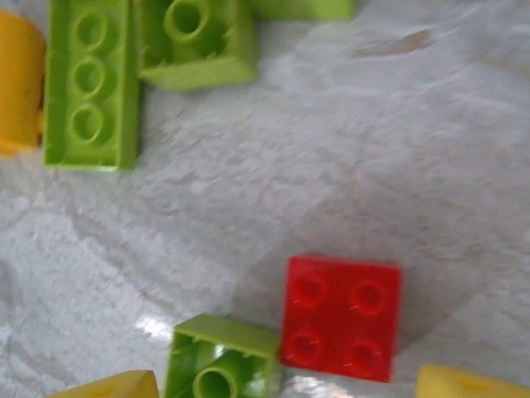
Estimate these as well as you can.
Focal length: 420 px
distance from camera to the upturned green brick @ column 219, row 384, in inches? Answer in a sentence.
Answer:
The upturned green brick @ column 219, row 384 lies at roughly 5.0 in from the camera.
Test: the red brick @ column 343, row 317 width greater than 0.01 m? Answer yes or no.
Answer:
Yes
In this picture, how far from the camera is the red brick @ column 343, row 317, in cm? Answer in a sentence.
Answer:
Along the camera's viewing axis, the red brick @ column 343, row 317 is 11.3 cm out.
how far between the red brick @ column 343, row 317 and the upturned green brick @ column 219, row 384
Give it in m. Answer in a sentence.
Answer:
From the red brick @ column 343, row 317 to the upturned green brick @ column 219, row 384 it is 0.046 m.
